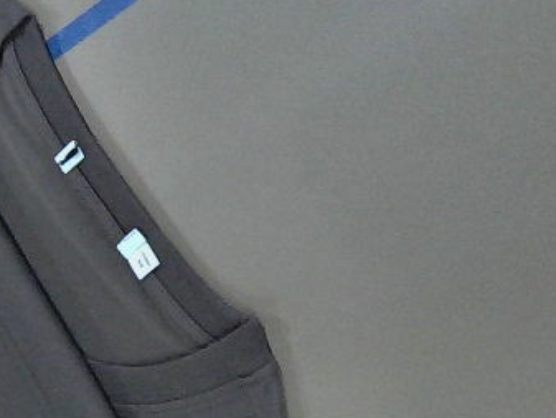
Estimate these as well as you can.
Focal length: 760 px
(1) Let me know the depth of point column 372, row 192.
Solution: I'd estimate 28.8cm.
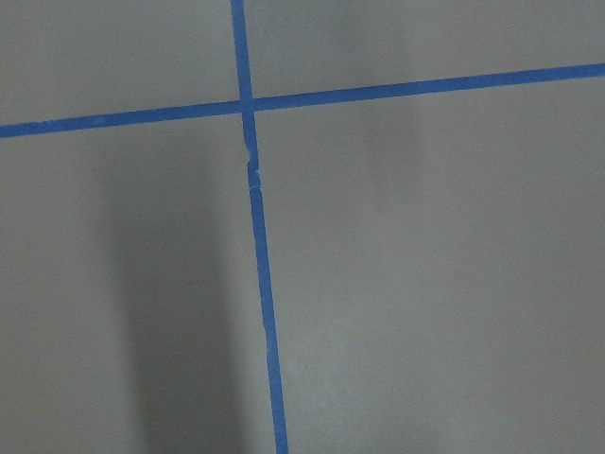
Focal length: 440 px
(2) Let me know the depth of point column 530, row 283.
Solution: I'd estimate 36.1cm.
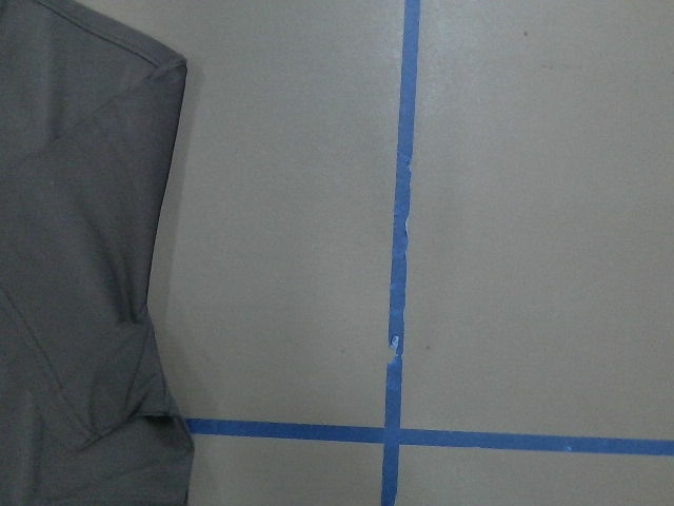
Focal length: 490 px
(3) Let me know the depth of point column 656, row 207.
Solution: I'd estimate 31.5cm.
